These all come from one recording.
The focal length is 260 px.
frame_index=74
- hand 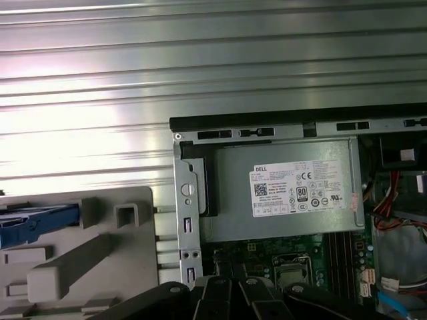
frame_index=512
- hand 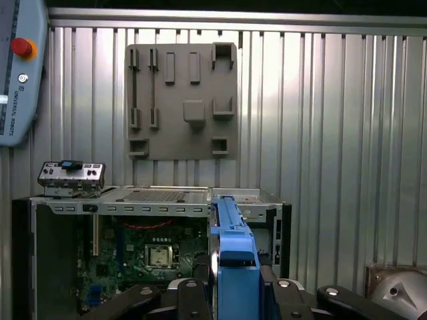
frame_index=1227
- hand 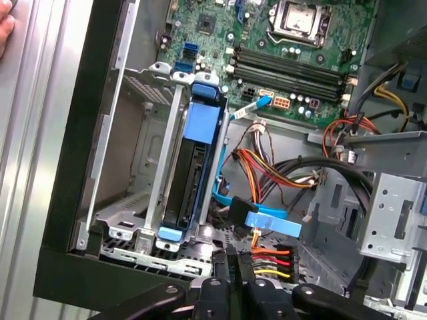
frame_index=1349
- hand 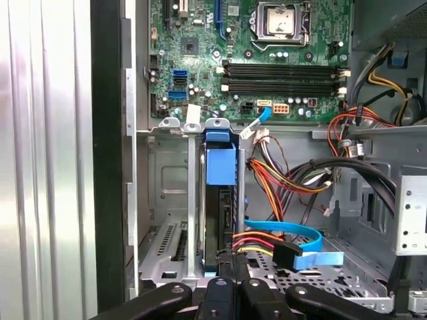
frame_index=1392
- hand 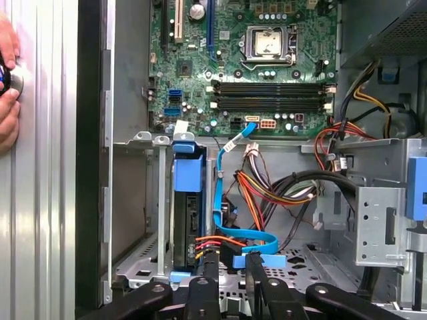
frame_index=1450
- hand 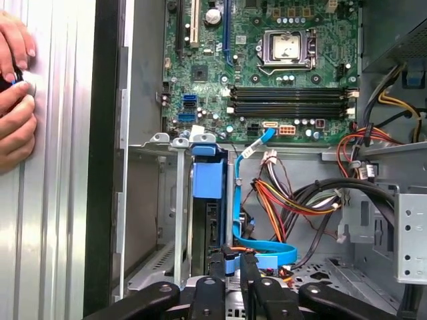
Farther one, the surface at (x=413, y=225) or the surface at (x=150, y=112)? surface at (x=150, y=112)
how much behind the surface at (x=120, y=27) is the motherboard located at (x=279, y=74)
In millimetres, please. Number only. 142
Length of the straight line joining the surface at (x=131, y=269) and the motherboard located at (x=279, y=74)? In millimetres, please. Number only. 281
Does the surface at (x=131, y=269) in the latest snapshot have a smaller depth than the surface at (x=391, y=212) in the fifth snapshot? No
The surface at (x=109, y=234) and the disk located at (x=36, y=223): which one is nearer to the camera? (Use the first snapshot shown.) disk located at (x=36, y=223)
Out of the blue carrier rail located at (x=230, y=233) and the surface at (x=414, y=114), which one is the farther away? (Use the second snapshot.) surface at (x=414, y=114)
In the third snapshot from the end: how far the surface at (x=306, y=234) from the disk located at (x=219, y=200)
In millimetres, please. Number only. 79
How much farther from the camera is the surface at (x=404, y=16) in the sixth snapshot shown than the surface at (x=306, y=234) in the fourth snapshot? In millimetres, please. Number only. 33
